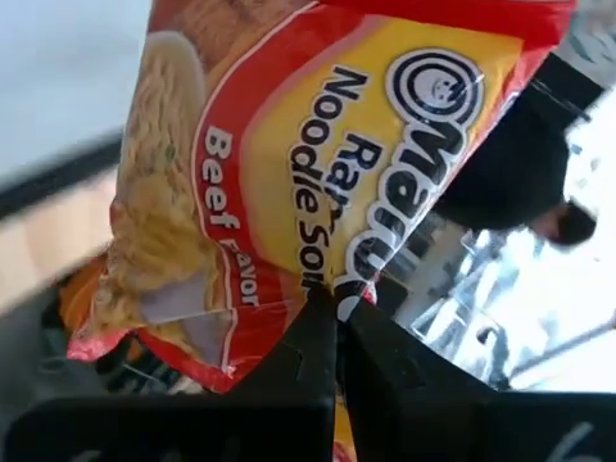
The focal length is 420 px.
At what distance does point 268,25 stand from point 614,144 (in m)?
2.677

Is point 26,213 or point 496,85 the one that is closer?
point 496,85

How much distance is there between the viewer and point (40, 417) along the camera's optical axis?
3.4cm

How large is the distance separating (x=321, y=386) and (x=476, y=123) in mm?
65

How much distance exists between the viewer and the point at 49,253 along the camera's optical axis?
277 mm

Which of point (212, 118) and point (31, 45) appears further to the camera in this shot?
point (31, 45)

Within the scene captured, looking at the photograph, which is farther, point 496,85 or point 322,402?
point 496,85

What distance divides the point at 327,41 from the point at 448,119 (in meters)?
0.034

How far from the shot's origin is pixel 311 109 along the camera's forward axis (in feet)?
0.327

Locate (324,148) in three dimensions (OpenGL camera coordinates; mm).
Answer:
(4, 19, -98)

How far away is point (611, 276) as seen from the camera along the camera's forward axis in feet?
7.231

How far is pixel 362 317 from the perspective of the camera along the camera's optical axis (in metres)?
0.086

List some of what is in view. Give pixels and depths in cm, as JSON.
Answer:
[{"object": "red-and-yellow beef packet", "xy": [276, 167], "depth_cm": 10.2}]

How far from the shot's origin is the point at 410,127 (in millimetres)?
94

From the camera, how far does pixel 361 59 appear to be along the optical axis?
98mm

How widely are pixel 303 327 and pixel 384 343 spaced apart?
0.016 metres

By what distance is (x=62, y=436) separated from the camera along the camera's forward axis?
0.035 metres

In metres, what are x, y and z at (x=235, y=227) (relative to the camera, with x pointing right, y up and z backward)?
(-0.019, 0.001, -0.110)
